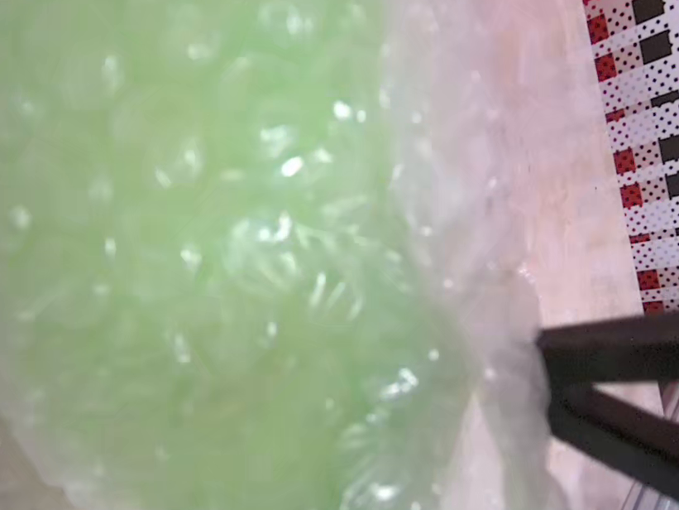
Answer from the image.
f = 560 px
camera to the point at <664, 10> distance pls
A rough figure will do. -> Its depth is about 19 inches.
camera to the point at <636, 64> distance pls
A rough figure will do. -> Its depth is about 20 inches.
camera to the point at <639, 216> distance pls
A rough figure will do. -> Its depth is about 21 inches.
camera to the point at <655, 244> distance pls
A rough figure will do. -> Its depth is about 21 inches.
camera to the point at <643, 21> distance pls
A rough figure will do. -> Its depth is about 20 inches.
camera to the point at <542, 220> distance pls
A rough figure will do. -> Its depth is about 14 inches.
